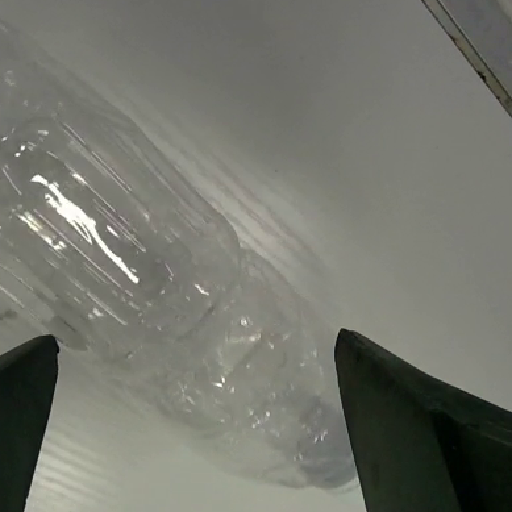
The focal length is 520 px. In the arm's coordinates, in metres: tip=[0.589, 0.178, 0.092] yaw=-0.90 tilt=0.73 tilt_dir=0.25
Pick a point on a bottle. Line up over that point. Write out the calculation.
Bottle: at (15, 173)
Spot straight below the gripper: (149, 295)
Offset right in the picture ≈ -0.046 m
Offset up in the picture ≈ 0.048 m
Picture right, in the arm's axes = (cos(yaw), sin(yaw)) = (cos(-0.90), sin(-0.90)) = (0.622, -0.783)
Picture up, in the arm's axes = (-sin(yaw), cos(yaw)) = (0.783, 0.622)
Move = offset right × picture right + offset up × picture up = -0.046 × (0.622, -0.783) + 0.048 × (0.783, 0.622) = (0.009, 0.066) m
Target = tip + move = (0.589, 0.178) + (0.009, 0.066) = (0.598, 0.244) m
Distance to move = √(0.009² + 0.066²) = 0.067 m
Lined up before moving (within 0.02 m)? 0.067 ≥ 0.02, so no
